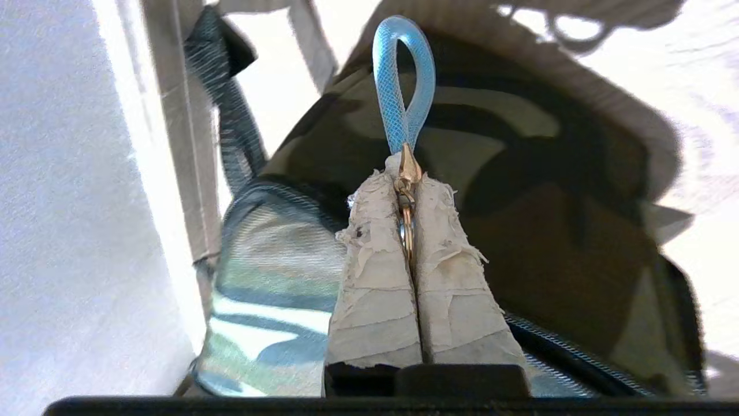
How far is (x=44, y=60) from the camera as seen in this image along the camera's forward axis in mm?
197

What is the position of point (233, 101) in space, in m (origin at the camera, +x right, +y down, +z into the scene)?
(-0.115, -0.090, 0.311)

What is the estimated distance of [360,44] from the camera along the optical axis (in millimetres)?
253

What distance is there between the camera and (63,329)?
11.99 inches

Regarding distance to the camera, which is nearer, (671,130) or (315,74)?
(671,130)

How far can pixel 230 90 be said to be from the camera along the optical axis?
304 millimetres

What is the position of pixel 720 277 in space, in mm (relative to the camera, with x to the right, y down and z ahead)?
(256, 51, 269)

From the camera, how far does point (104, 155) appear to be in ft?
0.863

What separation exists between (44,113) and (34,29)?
46 mm

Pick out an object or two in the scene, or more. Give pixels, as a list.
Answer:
- bag (548, 230)

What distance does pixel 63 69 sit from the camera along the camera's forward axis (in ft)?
0.683

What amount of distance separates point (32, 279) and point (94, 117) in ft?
0.394

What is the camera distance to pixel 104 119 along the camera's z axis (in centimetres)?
24.9

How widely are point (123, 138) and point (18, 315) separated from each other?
14.1 cm

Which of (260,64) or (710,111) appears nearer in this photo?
(710,111)

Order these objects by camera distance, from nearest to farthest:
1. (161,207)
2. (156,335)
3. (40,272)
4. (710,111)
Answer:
(710,111), (40,272), (161,207), (156,335)

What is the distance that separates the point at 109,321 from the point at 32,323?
0.320 feet

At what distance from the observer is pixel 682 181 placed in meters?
0.234
